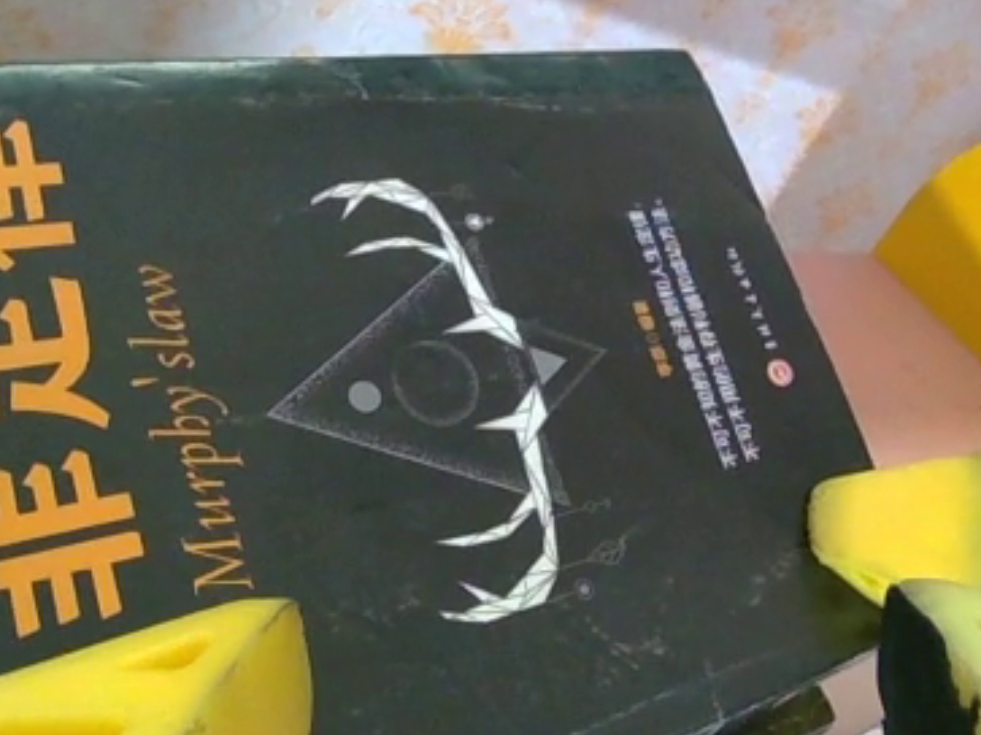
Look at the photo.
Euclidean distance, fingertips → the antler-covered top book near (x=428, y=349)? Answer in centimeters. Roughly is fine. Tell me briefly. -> 11 cm from the fingertips.
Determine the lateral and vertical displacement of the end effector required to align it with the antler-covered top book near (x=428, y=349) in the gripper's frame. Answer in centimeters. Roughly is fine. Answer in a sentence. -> It's 3 cm left and 3 cm down.
